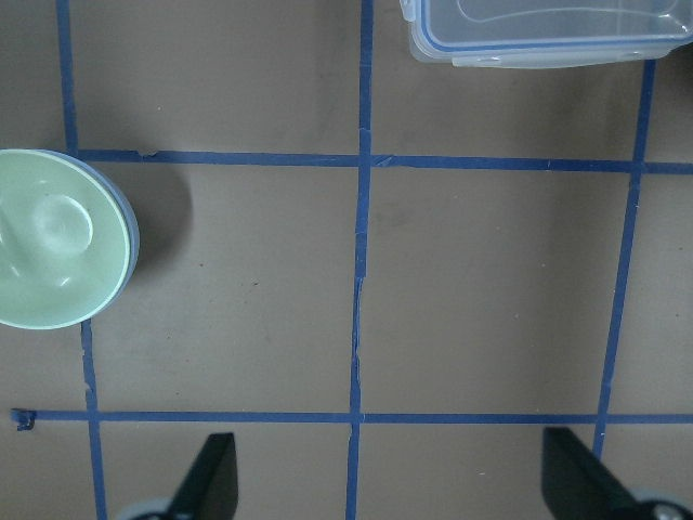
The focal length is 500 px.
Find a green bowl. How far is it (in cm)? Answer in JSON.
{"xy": [55, 245], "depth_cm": 42.8}
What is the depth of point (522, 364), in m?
0.474
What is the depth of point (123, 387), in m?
0.470
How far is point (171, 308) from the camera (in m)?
0.455
